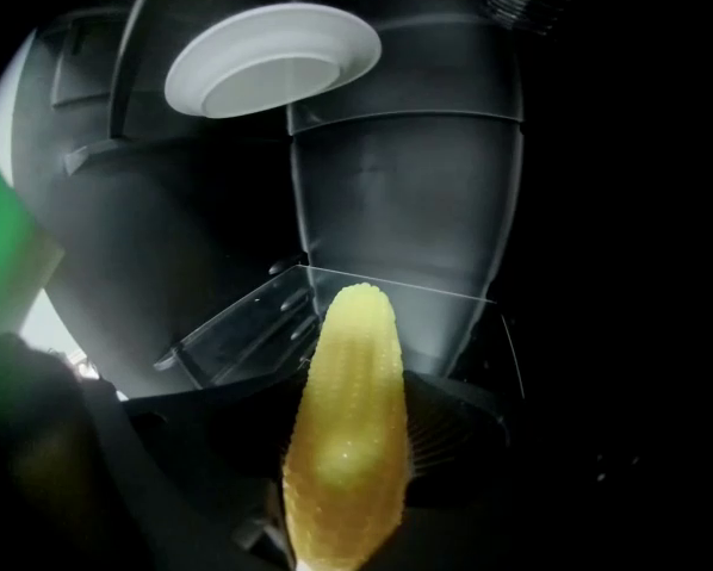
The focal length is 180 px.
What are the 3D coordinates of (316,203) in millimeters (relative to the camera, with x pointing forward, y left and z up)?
(258, 61, 126)

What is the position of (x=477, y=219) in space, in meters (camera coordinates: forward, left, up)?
(0.172, -0.135, 0.073)

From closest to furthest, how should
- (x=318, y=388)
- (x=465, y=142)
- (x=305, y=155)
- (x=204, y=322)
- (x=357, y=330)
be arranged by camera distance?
(x=318, y=388)
(x=357, y=330)
(x=465, y=142)
(x=204, y=322)
(x=305, y=155)

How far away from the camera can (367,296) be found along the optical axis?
0.408ft

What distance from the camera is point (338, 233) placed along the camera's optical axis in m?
0.265

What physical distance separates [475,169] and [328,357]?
0.222 metres

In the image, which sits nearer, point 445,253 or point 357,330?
point 357,330

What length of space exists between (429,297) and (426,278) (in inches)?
1.03

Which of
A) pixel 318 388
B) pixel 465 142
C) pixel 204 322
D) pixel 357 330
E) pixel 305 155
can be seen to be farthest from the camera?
pixel 305 155

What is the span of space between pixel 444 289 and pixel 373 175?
172 mm

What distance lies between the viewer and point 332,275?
298mm

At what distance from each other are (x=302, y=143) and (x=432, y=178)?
7.78 inches

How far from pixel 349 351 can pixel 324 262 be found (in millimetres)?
226

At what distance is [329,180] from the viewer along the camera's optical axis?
0.760 feet

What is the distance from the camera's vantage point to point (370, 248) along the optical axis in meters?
0.252

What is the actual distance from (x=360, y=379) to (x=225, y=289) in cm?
20.7

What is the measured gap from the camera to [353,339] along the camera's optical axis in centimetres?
10.2

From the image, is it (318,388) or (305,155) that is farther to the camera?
(305,155)

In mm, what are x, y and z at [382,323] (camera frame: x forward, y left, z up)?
(109, -16, -24)

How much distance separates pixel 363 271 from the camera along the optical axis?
10.78 inches

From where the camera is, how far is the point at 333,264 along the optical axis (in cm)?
29.6

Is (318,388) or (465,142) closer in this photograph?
(318,388)

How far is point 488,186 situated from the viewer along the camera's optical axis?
5.97 inches
